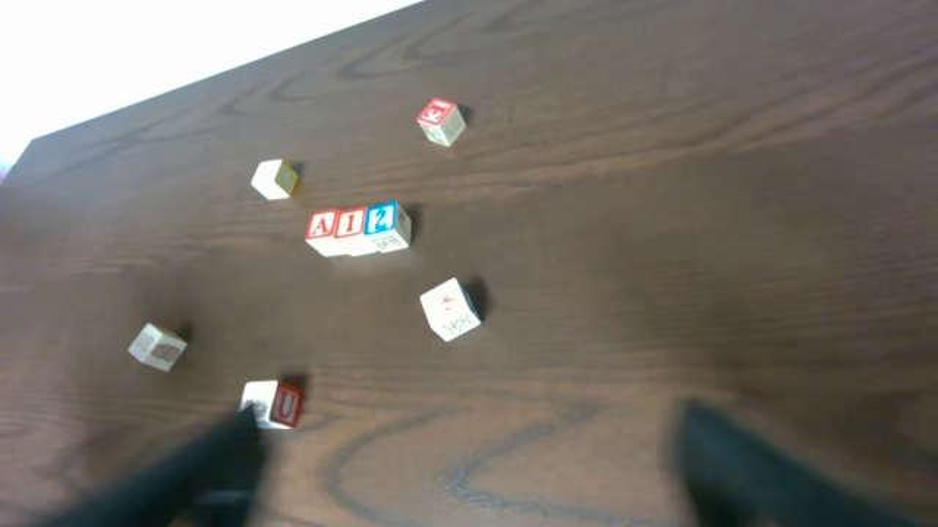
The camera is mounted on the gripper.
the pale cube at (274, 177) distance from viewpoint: 0.490 metres
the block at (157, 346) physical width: 0.041 metres
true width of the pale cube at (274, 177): 0.042 metres
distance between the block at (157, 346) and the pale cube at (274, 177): 0.194 metres
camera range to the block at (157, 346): 0.431 metres
